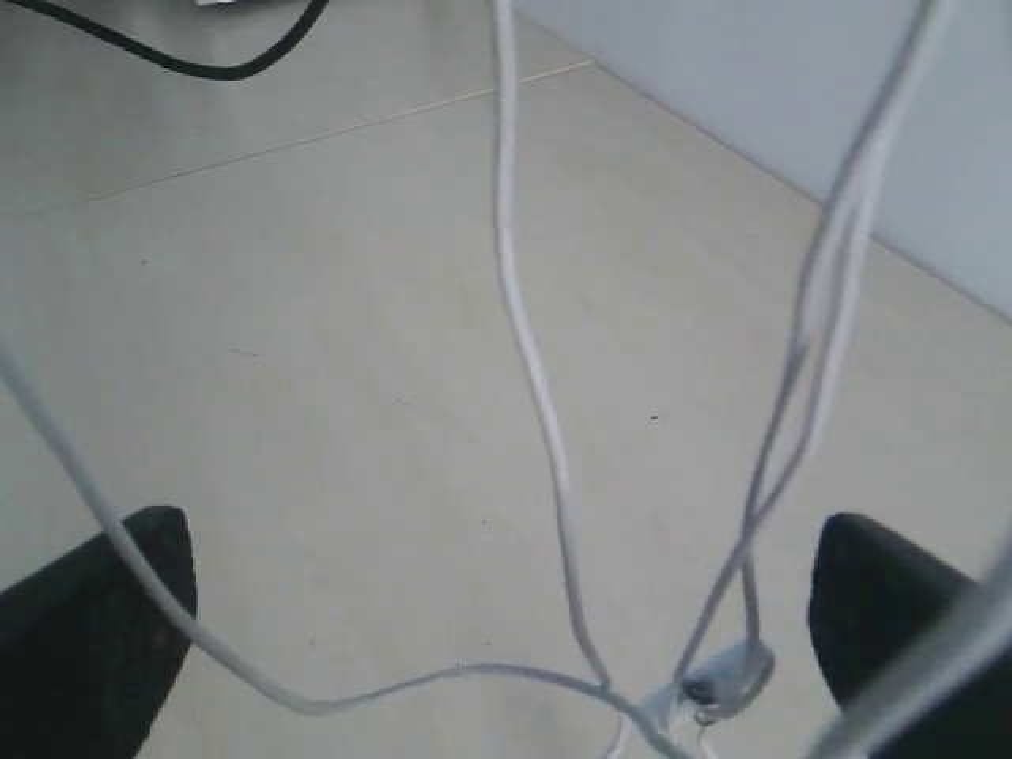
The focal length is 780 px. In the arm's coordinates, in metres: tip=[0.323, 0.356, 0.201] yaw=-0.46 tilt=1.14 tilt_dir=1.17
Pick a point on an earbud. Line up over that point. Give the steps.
Earbud: pixel (723, 682)
Where the gripper would land: below the picture
Error right in the picture ≈ 0.071 m
Error up in the picture ≈ 0.078 m
Picture right, in the arm's axes = (cos(yaw), sin(yaw)) = (cos(-0.46), sin(-0.46)) = (0.896, -0.444)
Picture up, in the arm's axes = (-sin(yaw), cos(yaw)) = (0.444, 0.896)
Move = error right × picture right + error up × picture up = 0.071 × (0.896, -0.444) + 0.078 × (0.444, 0.896) = (0.098, 0.038) m
New position = tip + move = (0.323, 0.356) + (0.098, 0.038) = (0.421, 0.394) m
Distance to move = √(0.098² + 0.038²) = 0.105 m
Lined up to begin with (within 0.02 m)? 0.105 ≥ 0.02, so no
